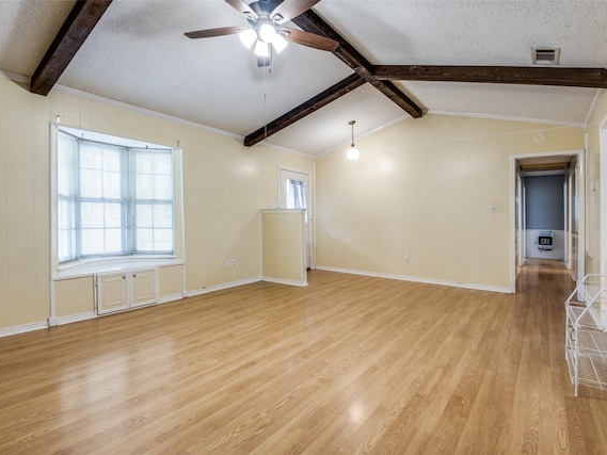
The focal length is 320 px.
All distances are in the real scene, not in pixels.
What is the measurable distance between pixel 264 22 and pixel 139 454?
2832mm

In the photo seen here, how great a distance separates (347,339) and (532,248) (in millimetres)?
8360

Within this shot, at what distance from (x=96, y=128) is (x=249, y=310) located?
2961 mm

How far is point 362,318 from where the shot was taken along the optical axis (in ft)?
12.3

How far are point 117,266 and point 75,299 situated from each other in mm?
667

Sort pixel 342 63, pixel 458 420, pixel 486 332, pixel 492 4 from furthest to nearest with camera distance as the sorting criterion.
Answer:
pixel 342 63
pixel 486 332
pixel 492 4
pixel 458 420

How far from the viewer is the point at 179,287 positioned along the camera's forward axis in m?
4.84

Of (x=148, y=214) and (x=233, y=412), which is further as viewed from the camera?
(x=148, y=214)

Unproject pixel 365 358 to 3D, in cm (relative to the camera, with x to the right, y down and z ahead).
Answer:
(53, 112, 268)

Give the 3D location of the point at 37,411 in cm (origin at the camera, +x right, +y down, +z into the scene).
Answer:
(-166, 116, 206)

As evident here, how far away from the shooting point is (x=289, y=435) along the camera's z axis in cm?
176

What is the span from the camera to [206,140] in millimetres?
5203

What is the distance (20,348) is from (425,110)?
20.7ft

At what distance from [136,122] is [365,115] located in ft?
12.0

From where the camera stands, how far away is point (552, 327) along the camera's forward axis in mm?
3306

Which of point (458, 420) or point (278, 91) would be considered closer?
point (458, 420)

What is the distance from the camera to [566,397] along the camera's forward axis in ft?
6.63

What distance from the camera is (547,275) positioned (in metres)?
6.17

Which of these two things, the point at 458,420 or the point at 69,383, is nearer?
the point at 458,420

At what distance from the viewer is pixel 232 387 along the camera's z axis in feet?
7.50

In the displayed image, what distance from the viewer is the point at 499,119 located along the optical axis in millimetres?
4859

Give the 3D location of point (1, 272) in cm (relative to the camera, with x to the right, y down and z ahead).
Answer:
(-308, 46, 336)

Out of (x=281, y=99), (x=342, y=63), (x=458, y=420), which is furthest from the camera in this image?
(x=281, y=99)
